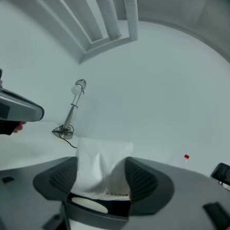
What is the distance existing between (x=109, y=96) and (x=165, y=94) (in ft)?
1.407

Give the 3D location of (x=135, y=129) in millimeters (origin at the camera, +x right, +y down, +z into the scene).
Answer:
(151, 106, 571)

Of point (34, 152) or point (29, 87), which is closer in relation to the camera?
point (34, 152)

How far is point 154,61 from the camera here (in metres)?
0.607

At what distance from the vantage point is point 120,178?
3.24 inches

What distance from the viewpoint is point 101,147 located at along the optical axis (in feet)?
0.325

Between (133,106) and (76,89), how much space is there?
1.355 feet

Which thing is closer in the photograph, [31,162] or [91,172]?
[91,172]

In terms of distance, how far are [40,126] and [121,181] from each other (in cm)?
66.2

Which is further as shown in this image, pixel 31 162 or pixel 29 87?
pixel 29 87

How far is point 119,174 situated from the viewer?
0.084 meters

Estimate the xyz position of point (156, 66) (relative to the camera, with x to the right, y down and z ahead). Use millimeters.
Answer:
(368, -404, 599)

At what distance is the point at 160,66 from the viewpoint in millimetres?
593

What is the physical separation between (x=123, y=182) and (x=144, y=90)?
24.34 inches

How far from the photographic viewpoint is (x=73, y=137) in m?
0.560

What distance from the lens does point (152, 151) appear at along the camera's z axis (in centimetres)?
53.2

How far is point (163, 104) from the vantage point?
56.0 cm
